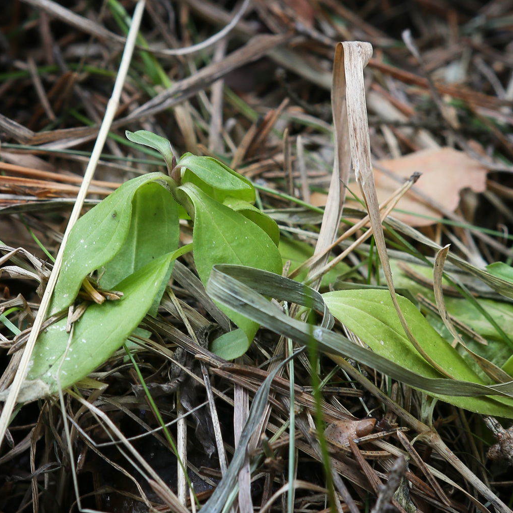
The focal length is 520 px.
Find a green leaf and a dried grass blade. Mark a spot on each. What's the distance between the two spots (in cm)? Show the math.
Green leaf: at (400, 350), depth: about 13.3 cm
Dried grass blade: at (364, 164), depth: about 13.2 cm
Offset in the image plane: about 4.8 cm
Depth offset = 13.3 - 13.2 = 0.1 cm
Distance = sqrt(offset in the image plane^2 + depth offset^2) = sqrt(4.8^2 + 0.1^2) = 4.8 cm
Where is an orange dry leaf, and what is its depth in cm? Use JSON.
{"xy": [430, 183], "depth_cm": 19.8}
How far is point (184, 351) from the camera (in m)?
0.139
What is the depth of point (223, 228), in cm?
13.0
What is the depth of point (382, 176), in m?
0.200
